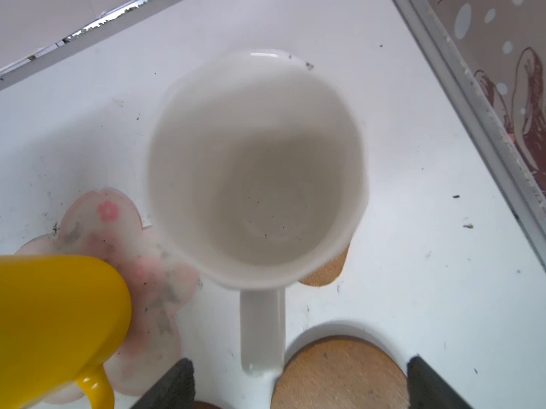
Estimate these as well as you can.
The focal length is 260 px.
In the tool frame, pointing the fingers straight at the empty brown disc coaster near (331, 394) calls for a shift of 2 centimetres to the right and 10 centimetres down.
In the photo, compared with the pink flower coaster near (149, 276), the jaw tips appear lower.
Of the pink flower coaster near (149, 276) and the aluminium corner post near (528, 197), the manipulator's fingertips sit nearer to the pink flower coaster.
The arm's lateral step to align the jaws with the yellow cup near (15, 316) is 13 centimetres to the left.
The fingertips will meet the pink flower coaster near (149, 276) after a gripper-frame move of 12 centimetres to the left, 4 centimetres down and 10 centimetres forward.
